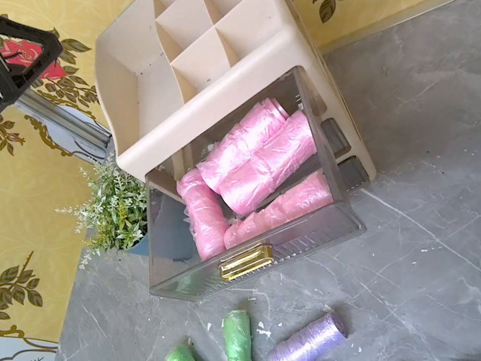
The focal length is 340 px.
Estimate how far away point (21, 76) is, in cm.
25.7
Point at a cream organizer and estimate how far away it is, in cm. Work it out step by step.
Location: (206, 38)
Edge pixels: (114, 140), (308, 40)
Span in pixels = sqrt((308 - 114)**2 + (140 - 40)**2) = 218 px
Actual span ~ 20.6 cm
Depth = focal length * actual span / span in pixels = 340 * 20.6 / 218 = 32.1 cm
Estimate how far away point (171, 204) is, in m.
0.378
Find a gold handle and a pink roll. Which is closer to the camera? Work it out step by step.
Gold handle: pixel (253, 259), depth ~ 26.5 cm
Pink roll: pixel (263, 121), depth ~ 31.2 cm
Compare the depths: 26.5 < 31.2
Closer to the camera: gold handle
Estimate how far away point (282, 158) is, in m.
0.300
